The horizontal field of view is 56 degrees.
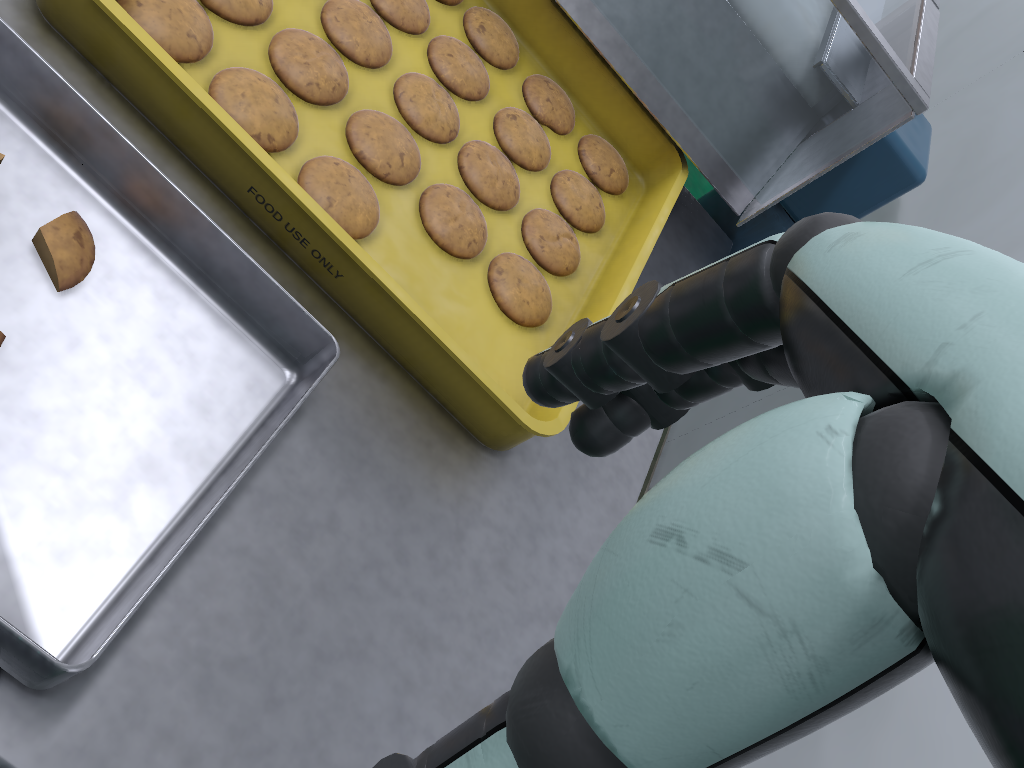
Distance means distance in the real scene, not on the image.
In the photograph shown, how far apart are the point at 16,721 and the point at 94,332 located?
0.203m

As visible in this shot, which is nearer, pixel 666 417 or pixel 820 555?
pixel 820 555

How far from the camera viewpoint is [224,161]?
598 mm

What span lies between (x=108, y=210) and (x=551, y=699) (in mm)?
541

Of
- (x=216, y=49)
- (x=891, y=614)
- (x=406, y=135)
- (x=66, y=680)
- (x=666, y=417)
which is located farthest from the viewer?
(x=406, y=135)

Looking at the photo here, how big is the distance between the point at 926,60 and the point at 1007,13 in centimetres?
193.4

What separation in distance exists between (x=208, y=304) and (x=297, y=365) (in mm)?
64

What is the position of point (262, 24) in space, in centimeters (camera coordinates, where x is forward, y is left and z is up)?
(70.1, 18.3, 26.4)

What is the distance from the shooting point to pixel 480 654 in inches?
24.05

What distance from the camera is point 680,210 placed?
1.010m

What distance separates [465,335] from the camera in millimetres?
712

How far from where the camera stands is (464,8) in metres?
0.884

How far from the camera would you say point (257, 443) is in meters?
0.529

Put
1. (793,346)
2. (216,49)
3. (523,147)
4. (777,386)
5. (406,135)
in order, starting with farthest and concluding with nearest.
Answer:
(777,386), (523,147), (406,135), (216,49), (793,346)

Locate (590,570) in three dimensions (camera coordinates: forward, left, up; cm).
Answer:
(9.1, -0.7, -1.8)

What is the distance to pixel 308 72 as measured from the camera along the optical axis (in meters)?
0.694

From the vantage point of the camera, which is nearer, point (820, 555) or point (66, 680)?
point (820, 555)

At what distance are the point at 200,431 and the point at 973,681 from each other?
1.707 feet

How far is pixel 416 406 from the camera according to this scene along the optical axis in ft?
2.160

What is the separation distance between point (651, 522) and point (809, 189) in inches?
39.40

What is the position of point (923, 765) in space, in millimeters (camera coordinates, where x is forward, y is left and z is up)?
(1024, -442, -409)

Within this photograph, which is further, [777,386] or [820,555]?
[777,386]

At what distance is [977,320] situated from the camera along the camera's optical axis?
0.260 ft
